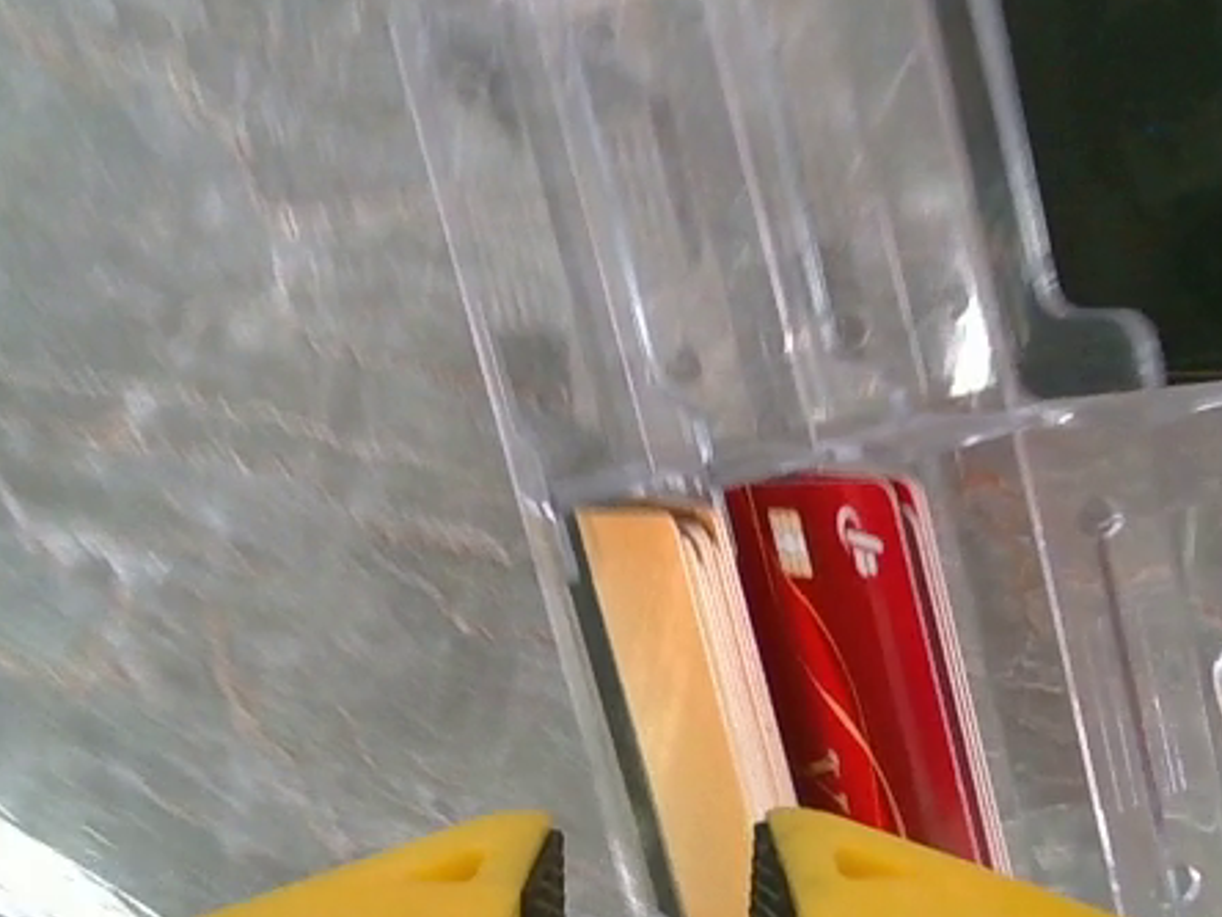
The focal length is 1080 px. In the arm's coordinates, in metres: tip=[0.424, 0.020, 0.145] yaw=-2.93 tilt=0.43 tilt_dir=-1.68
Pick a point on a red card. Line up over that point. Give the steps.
Red card: pixel (854, 656)
Going straight down, the gripper lands at: (573, 602)
Gap right in the picture: about 0.041 m
Gap up in the picture: about -0.001 m
Picture right, in the arm's axes = (cos(yaw), sin(yaw)) = (cos(-2.93), sin(-2.93)) = (-0.978, -0.210)
Picture up, in the arm's axes = (-sin(yaw), cos(yaw)) = (0.210, -0.978)
Move = gap right * picture right + gap up * picture up = 0.041 * (-0.978, -0.210) + (-0.001) * (0.210, -0.978) = (-0.040, -0.008) m
New position = tip + move = (0.424, 0.020) + (-0.040, -0.008) = (0.384, 0.012) m
Distance to move = sqrt((-0.040)^2 + (-0.008)^2) = 0.041 m
Already lined up (within 0.02 m)? 0.041 >= 0.02, so no
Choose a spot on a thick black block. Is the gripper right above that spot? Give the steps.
Thick black block: pixel (1209, 75)
Going straight down, the gripper lands at: (573, 602)
Gap right in the picture: about 0.067 m
Gap up in the picture: about 0.077 m
Picture right, in the arm's axes = (cos(yaw), sin(yaw)) = (cos(-2.93), sin(-2.93)) = (-0.978, -0.210)
Picture up, in the arm's axes = (-sin(yaw), cos(yaw)) = (0.210, -0.978)
Move = gap right * picture right + gap up * picture up = 0.067 * (-0.978, -0.210) + 0.077 * (0.210, -0.978) = (-0.049, -0.089) m
New position = tip + move = (0.424, 0.020) + (-0.049, -0.089) = (0.375, -0.069) m
Distance to move = sqrt((-0.049)^2 + (-0.089)^2) = 0.102 m
Lined up (within 0.02 m)? 0.102 >= 0.02, so no
